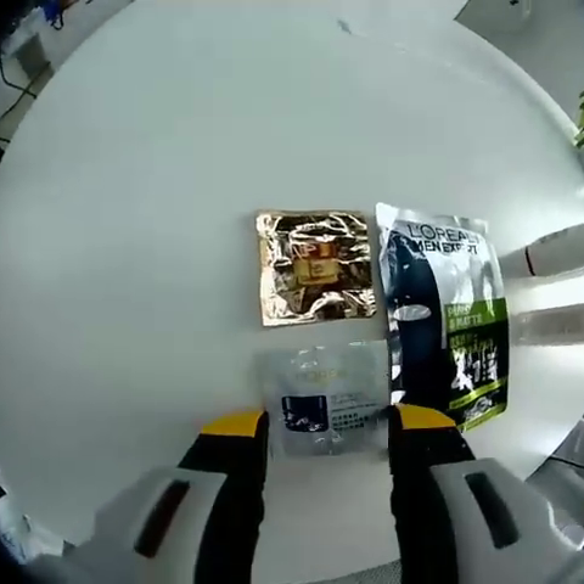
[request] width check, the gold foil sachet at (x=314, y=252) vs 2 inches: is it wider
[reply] yes
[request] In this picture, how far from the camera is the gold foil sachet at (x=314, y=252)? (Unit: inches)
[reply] 5.4 inches
